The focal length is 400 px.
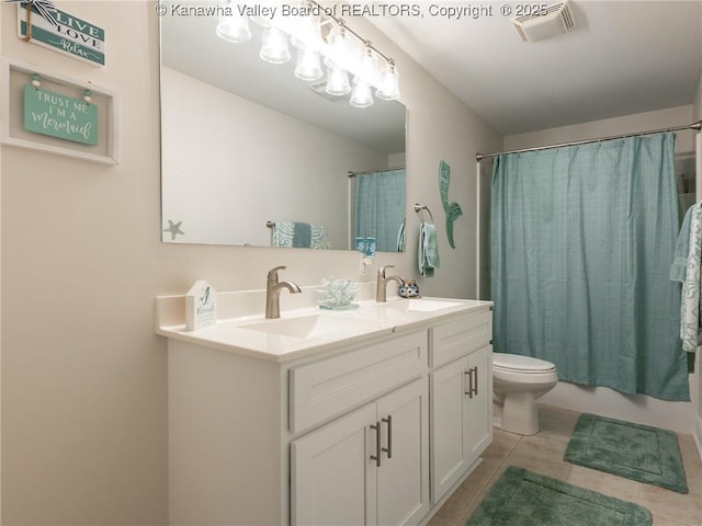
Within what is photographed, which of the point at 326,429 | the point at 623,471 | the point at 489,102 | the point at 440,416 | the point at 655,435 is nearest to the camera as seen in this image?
the point at 326,429

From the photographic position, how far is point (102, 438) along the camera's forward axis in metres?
1.11

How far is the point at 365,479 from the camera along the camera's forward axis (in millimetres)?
1209

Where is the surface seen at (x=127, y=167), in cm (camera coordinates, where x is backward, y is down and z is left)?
(-115, -27, 64)

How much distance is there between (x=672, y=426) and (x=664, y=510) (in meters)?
1.12

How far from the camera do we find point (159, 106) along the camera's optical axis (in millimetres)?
1223

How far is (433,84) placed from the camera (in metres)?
2.62

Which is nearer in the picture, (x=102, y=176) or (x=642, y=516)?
(x=102, y=176)

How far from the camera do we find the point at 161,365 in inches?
48.5

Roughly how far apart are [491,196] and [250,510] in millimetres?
2860

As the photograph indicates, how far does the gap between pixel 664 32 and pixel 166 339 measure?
2740 millimetres

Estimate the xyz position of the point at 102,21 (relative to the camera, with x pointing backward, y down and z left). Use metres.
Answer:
(-1.10, -0.66, 0.67)

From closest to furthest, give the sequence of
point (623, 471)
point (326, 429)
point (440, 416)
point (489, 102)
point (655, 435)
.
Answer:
1. point (326, 429)
2. point (440, 416)
3. point (623, 471)
4. point (655, 435)
5. point (489, 102)

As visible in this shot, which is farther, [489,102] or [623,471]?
[489,102]

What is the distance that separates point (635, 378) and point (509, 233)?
1271mm

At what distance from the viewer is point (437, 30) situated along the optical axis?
82.0 inches

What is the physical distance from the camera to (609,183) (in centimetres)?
276

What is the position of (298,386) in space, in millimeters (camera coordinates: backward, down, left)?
(-975, 298, 126)

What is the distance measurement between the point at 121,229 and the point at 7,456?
60 centimetres

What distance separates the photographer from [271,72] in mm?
1575

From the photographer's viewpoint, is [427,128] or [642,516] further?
[427,128]

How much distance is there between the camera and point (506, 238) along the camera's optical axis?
316cm

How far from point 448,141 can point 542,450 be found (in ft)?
6.56
